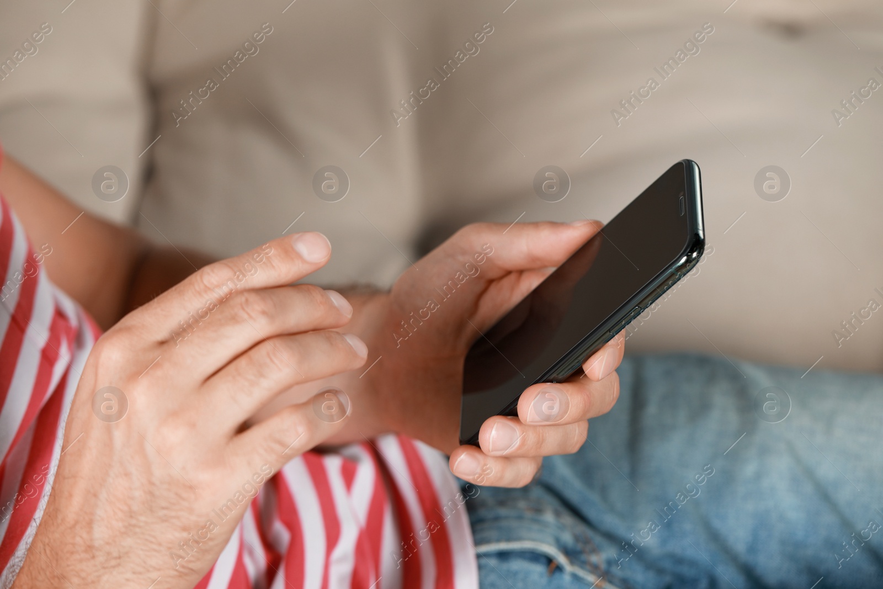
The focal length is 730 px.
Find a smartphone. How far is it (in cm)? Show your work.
Pixel: (587, 297)
Endpoints: (460, 417), (701, 189)
Apparent size = √((701 - 460)² + (417 - 189)²) = 332 px
Real size ≈ 11.5 cm
Distance from the camera = focal length × real size / apparent size = 730 × 11.5 / 332 = 25.3 cm
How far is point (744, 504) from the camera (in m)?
0.31
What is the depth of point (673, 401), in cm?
35.0
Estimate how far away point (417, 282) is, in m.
0.34
